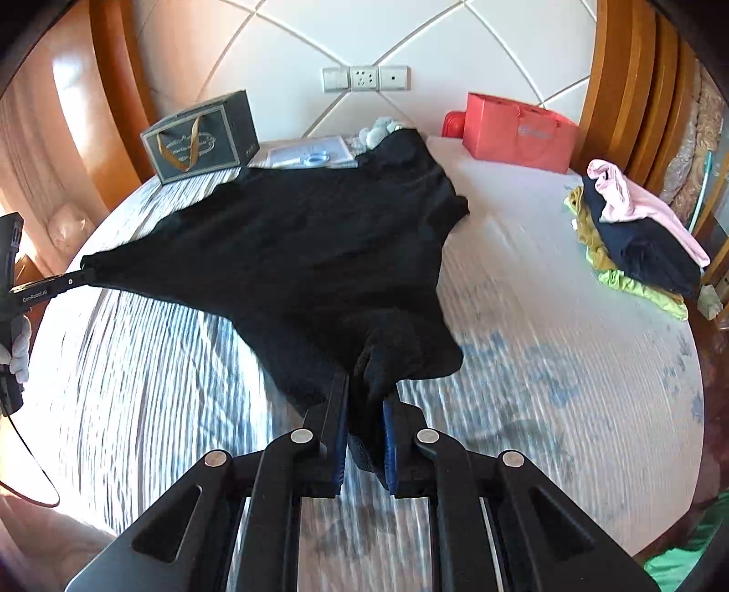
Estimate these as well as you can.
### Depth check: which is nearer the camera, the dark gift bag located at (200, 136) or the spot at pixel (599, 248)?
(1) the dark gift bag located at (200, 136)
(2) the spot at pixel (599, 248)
(2)

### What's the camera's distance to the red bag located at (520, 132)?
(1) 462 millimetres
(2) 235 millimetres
(1)

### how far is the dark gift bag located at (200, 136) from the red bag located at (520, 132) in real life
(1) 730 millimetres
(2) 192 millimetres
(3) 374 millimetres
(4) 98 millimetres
(1)

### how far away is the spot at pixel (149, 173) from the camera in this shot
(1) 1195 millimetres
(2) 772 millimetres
(2)

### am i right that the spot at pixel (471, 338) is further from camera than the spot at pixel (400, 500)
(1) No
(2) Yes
(2)

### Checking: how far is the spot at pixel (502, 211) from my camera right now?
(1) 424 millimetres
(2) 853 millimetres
(1)

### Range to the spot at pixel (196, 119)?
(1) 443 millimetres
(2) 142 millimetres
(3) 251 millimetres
(1)

